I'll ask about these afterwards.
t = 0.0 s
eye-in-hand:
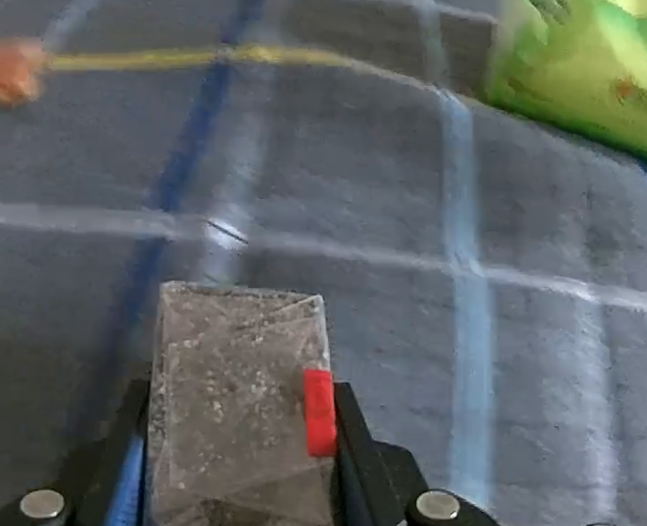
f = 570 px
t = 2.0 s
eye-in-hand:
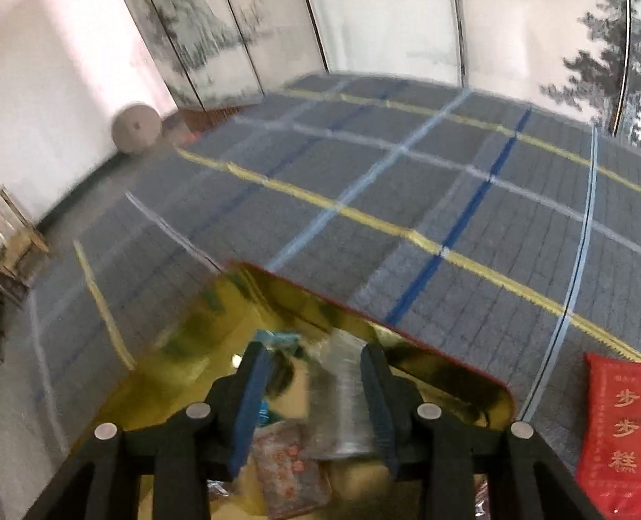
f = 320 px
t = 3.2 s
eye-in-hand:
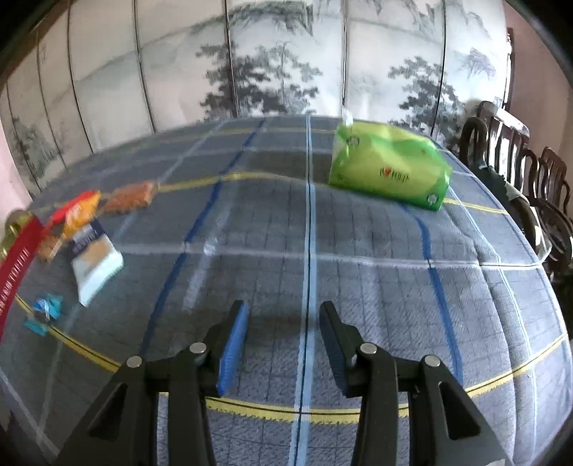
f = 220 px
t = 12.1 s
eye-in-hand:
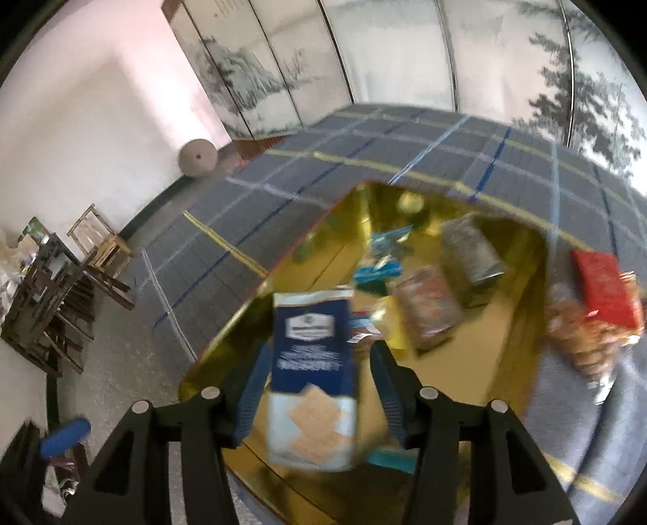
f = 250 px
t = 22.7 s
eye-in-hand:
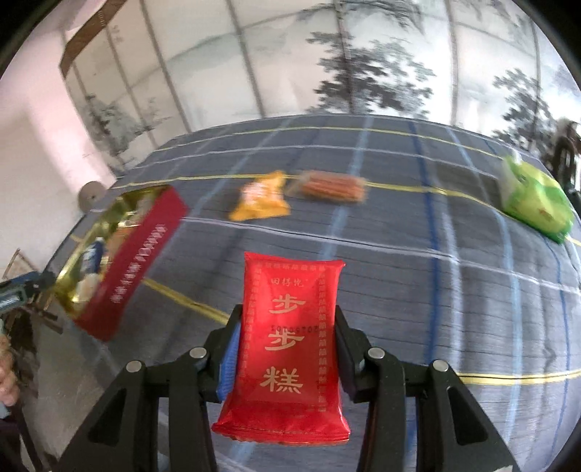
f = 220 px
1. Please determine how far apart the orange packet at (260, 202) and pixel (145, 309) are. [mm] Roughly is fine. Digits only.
182
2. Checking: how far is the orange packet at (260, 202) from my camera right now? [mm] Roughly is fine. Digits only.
254
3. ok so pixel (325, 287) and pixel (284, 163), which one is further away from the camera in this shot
pixel (284, 163)
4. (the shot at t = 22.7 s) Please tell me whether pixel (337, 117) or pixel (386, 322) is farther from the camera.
pixel (337, 117)
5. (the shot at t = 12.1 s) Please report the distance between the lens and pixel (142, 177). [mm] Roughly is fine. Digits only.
2086
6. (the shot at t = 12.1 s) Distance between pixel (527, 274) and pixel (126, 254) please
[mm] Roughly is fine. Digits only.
2718
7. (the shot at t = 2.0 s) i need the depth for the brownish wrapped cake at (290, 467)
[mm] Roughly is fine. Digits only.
125
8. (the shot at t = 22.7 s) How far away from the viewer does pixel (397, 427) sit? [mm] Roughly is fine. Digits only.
40
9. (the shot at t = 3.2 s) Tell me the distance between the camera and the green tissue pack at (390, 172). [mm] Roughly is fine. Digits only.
190
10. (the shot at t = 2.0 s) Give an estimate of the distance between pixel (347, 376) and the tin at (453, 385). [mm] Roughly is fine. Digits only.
53
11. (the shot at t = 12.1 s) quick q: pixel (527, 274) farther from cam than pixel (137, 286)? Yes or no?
No.
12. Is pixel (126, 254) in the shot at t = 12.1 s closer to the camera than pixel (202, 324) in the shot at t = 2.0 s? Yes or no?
No.
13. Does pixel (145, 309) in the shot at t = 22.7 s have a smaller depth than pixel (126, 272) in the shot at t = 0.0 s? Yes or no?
No.
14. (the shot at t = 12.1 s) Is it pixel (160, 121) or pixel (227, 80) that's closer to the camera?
pixel (227, 80)
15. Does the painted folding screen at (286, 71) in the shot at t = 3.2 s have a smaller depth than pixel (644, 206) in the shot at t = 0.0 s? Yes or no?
No.
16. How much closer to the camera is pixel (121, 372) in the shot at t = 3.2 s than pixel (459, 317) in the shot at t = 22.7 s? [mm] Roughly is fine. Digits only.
82
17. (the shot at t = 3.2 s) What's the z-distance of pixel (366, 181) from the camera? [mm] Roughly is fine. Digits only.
205
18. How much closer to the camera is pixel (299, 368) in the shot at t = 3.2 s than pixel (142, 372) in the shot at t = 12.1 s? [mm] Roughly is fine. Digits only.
913
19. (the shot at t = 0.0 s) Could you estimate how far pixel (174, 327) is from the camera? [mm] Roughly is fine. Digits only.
115
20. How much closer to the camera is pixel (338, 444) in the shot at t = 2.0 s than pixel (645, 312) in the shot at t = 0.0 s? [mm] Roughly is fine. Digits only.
63
